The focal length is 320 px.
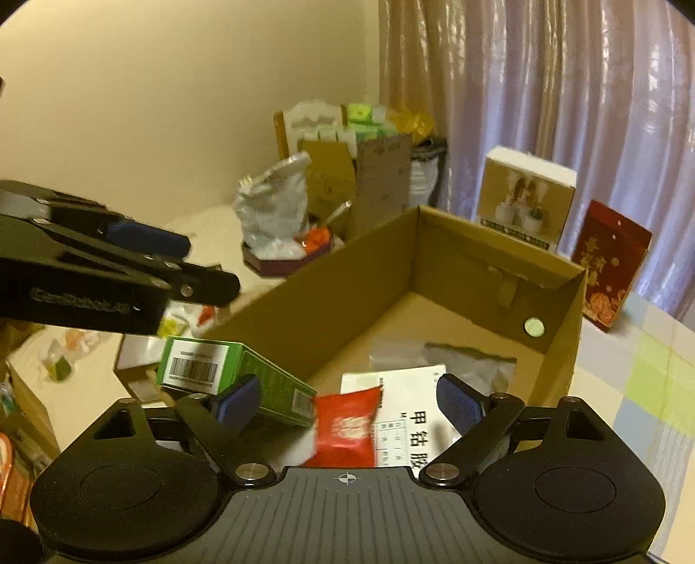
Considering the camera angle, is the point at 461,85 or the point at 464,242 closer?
the point at 464,242

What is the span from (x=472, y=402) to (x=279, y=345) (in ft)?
0.642

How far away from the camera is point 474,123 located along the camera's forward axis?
1266 millimetres

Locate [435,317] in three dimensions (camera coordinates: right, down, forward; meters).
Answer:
(0.111, 0.024, 0.392)

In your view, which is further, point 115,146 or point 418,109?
point 418,109

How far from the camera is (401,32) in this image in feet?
4.239

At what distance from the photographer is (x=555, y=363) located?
0.778ft

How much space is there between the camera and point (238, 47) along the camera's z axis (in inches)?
42.42

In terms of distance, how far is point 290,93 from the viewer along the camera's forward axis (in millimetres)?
1385

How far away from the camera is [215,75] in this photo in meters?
1.094

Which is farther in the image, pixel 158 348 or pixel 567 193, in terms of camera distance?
pixel 158 348

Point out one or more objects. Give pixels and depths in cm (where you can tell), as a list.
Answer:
- white printed box [402, 405]
- red snack packet [345, 430]
- cardboard box [560, 303]: 29.3 cm

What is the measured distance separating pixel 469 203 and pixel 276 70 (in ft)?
3.827

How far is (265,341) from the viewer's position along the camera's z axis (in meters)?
0.248

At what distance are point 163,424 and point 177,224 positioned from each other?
1501 millimetres

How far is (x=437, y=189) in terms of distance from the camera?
1542mm

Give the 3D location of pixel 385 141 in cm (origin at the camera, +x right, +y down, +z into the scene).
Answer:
(14.1, -56.1, 105.2)

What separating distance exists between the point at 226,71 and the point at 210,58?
0.352ft
